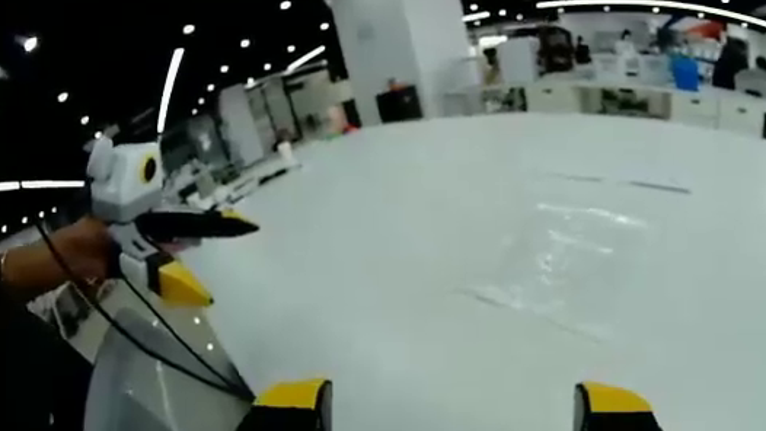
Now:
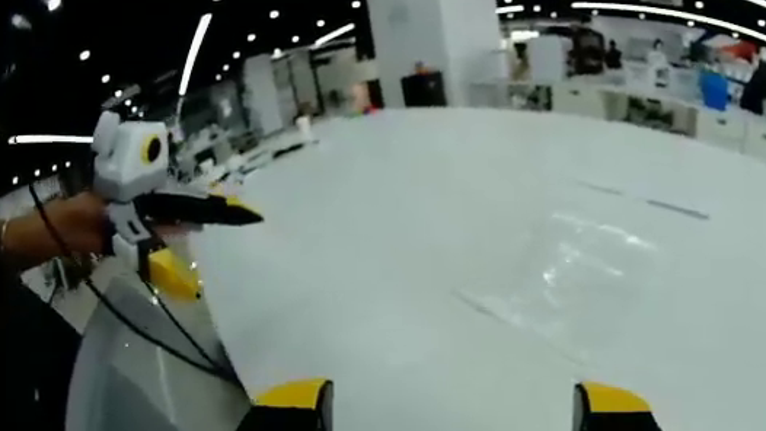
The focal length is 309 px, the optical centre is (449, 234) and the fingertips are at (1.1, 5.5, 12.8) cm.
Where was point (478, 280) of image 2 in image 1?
[474, 273]
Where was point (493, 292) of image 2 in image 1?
[488, 283]
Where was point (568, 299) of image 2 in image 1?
[564, 279]
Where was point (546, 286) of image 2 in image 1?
[542, 271]
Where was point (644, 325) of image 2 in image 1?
[639, 295]
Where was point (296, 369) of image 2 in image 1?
[299, 372]
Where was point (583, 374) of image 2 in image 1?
[585, 346]
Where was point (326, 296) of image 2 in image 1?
[328, 302]
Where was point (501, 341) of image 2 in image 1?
[504, 325]
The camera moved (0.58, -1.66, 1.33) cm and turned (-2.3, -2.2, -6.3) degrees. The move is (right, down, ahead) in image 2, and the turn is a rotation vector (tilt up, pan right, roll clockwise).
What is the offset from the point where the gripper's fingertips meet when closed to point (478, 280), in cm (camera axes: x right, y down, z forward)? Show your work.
Same point in image 1: (474, 273)
Lens distortion: small
Without the rotation = (474, 273) rotated by (2.3, 2.2, 6.3) degrees = (482, 264)
Disparity in y = 264 - 280 = -16 px
Pixels from centre = 264 - 234 = 30 px
Depth = (focal length × move down - pixels from centre × move ahead) / disparity = (309 × (-1.66) - 30 × 1.33) / (-16) = (-512.94 - 39.9) / (-16) = -552.84 / (-16) = 34.6 cm
Right of the camera = (x - centre x) × depth / focal length = (478 - 449) × 34.6 / 309 = 3.2 cm
Down from the camera = (y - centre y) × depth / focal length = (280 - 234) × 34.6 / 309 = 5.2 cm
From the fingertips = (right, down, depth) - fingertips = (3.2, 5.2, 34.6) - (1.1, 5.5, 12.8) = (2.1, -0.3, 21.8) cm
Between the fingers? no
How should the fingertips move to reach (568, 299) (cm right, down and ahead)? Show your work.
Same point in image 1: (564, 279)
Lens distortion: small
Without the rotation = (564, 279) rotated by (2.3, 2.2, 6.3) degrees = (572, 280)
Disparity in y = 280 - 299 = -19 px
Pixels from centre = 280 - 234 = 46 px
Depth = (focal length × move down - pixels from centre × move ahead) / disparity = (309 × (-1.66) - 46 × 1.33) / (-19) = (-512.94 - 61.18) / (-19) = -574.12 / (-19) = 30.2 cm
Right of the camera ≈ 12.5 cm
Down from the camera ≈ 6.8 cm
From the fingertips = (right, down, depth) - fingertips = (12.5, 6.8, 30.2) - (1.1, 5.5, 12.8) = (11.4, 1.3, 17.4) cm
Between the fingers? no
